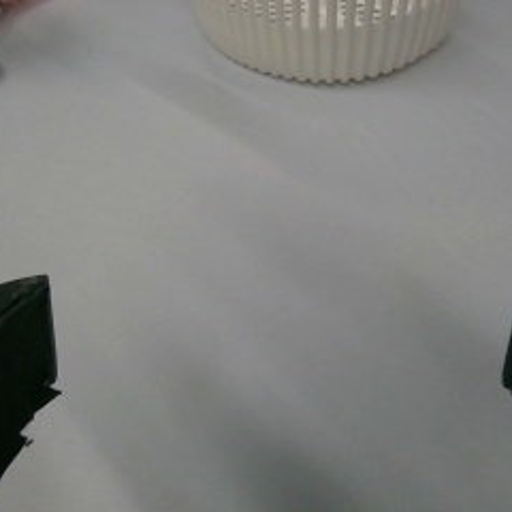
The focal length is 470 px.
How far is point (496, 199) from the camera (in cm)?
17.7
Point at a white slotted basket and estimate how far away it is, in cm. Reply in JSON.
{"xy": [306, 39], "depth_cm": 21.4}
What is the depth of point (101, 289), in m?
0.181
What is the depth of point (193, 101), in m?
0.241
